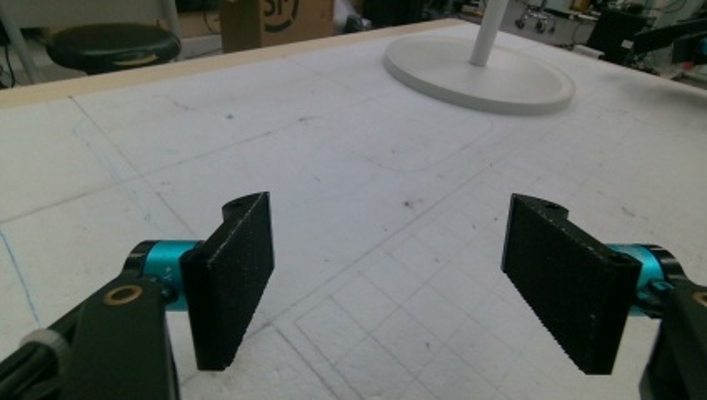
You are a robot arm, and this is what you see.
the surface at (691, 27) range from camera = 39.2 centimeters
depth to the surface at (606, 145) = 30.6 centimeters
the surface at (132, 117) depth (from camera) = 25.8 centimeters
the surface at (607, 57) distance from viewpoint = 279.0 centimeters
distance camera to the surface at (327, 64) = 39.0 centimeters
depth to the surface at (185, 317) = 13.5 centimeters
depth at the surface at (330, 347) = 13.9 centimeters
